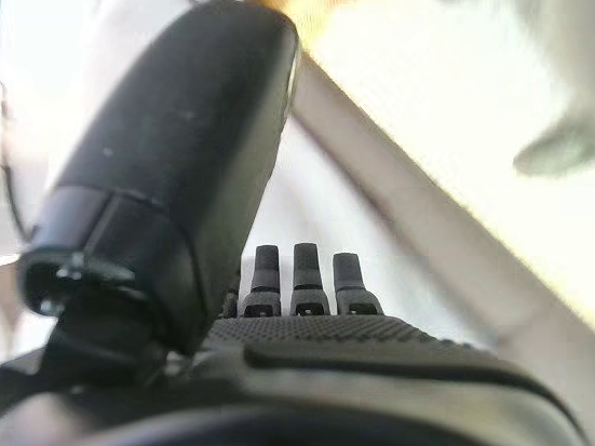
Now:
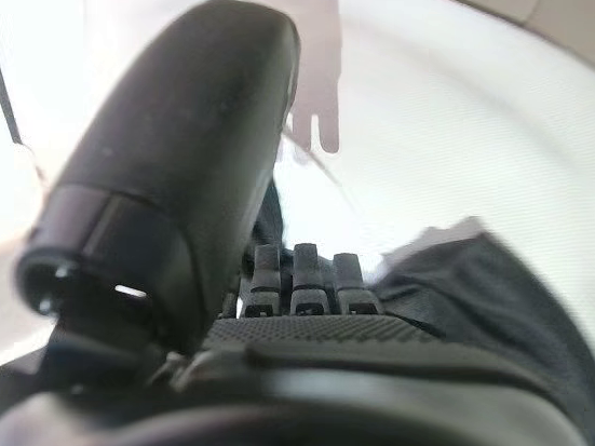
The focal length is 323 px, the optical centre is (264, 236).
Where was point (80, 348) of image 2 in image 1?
on the gripper
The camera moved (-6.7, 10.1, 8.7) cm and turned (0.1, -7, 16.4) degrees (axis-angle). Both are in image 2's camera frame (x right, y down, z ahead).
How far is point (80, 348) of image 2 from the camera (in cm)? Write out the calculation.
Same point in image 1: it moves with the camera, so can't triangulate
Estimated depth ≈ 5.3 cm
